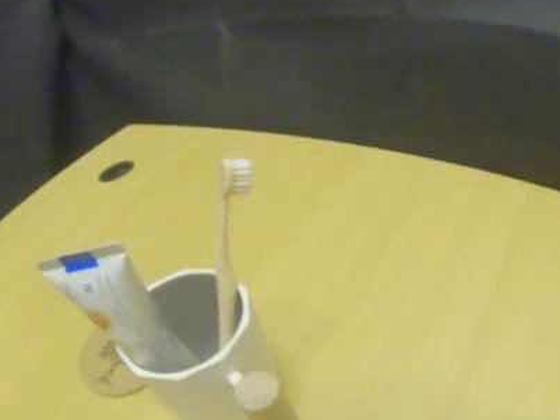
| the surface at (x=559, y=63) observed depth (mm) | 407 |
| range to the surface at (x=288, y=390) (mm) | 297 |
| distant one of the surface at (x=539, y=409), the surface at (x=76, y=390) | surface at (x=76, y=390) |
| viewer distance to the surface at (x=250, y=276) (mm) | 404 |
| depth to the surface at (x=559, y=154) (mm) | 458 |
